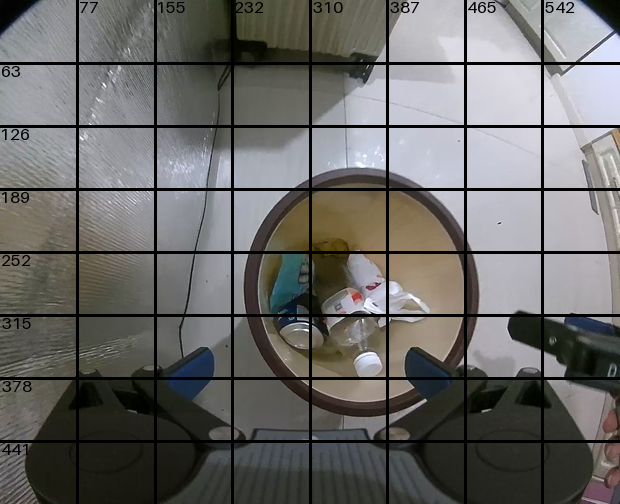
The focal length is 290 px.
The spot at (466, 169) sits 605 mm from the camera.
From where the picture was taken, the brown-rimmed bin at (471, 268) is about 283 mm away.
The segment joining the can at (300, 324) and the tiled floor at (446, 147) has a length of 561 mm.
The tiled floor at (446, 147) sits 603 mm from the camera.
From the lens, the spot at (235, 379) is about 482 mm away.
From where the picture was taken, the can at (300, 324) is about 413 mm away.
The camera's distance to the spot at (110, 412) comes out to 59 mm.
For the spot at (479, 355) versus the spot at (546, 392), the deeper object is the spot at (479, 355).
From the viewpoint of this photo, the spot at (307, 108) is 558 mm away.
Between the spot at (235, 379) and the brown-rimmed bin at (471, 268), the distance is 412 mm.
